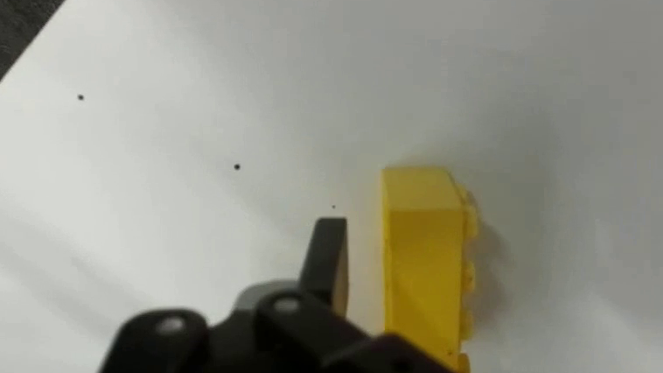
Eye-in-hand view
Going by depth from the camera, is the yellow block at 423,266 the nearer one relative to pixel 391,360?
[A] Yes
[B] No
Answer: B
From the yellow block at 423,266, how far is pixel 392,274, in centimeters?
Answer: 0.8 centimeters
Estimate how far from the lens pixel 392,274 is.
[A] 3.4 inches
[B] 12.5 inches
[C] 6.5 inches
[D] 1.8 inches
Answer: C
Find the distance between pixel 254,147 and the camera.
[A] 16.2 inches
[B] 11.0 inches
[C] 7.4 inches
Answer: C
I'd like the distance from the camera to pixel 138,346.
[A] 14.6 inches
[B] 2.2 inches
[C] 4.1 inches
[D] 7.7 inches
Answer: C
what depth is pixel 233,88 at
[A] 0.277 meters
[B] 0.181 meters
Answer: B
